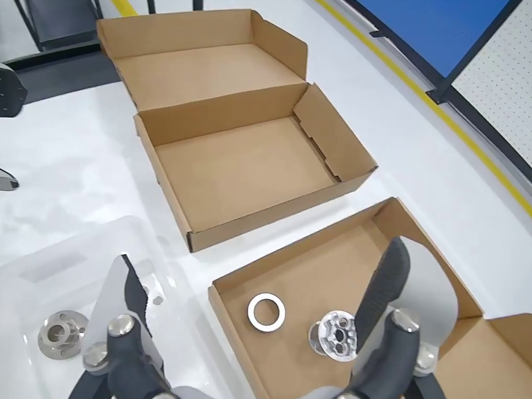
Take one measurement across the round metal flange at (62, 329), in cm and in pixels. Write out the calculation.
Physical size ≈ 5.2 cm
Edge pixels: (54, 359), (68, 310)
Size in pixels = √((68 - 54)² + (359 - 310)²) = 51 px
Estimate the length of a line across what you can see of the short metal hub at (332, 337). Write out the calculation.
Physical size ≈ 5.0 cm
Edge pixels: (332, 311), (332, 358)
Size in pixels = 358 - 311 = 47 px
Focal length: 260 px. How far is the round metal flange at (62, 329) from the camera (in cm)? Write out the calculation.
Depth = focal length × physical size / size in pixels = 260 × 5.2 / 51 = 26.5 cm
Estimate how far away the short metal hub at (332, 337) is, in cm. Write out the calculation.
Depth = focal length × physical size / size in pixels = 260 × 5.0 / 47 = 27.7 cm
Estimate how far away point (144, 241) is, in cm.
34.1
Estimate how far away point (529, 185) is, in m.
0.669
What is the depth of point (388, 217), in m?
0.406
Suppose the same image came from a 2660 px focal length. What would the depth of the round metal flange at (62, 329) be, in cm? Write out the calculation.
Depth = focal length × physical size / size in pixels = 2660 × 5.2 / 51 = 271.2 cm
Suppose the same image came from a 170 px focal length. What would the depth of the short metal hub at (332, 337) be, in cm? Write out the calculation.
Depth = focal length × physical size / size in pixels = 170 × 5.0 / 47 = 18.1 cm
